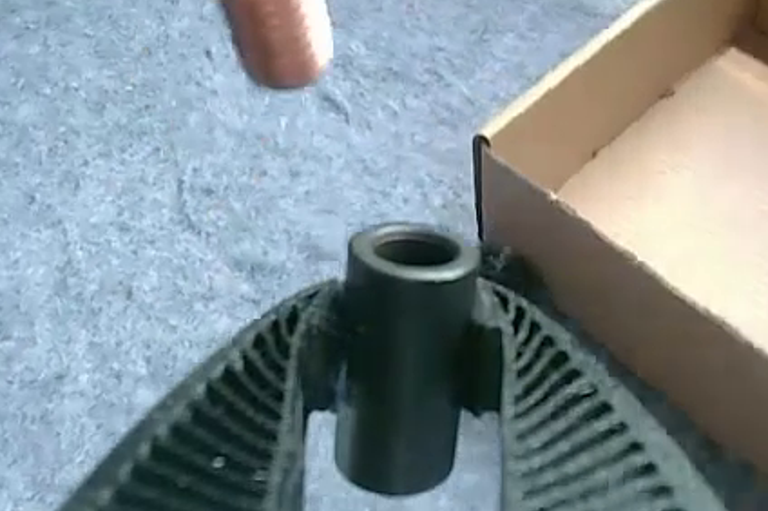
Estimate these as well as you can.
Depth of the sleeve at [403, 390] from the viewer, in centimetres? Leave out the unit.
11.6

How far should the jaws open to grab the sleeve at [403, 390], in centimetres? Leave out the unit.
1.7

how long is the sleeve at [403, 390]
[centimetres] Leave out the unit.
4.0

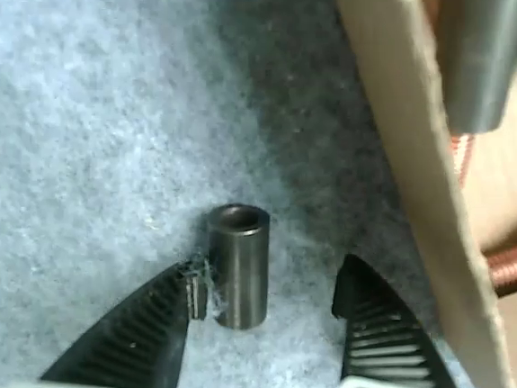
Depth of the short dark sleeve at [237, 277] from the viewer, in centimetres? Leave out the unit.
11.0

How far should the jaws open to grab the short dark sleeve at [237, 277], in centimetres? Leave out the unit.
1.6

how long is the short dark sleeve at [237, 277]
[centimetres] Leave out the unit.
3.6

